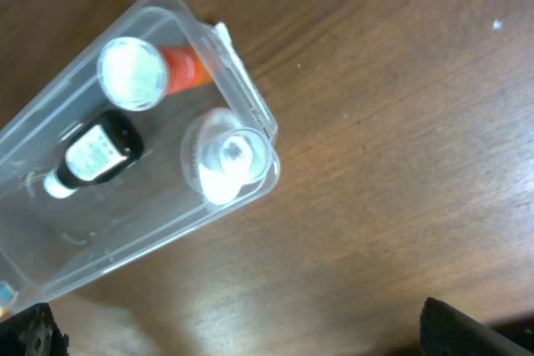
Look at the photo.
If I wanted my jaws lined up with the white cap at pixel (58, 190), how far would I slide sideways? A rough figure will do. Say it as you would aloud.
Left by seventeen centimetres.

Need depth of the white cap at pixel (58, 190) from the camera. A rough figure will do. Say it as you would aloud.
Thirty-six centimetres.

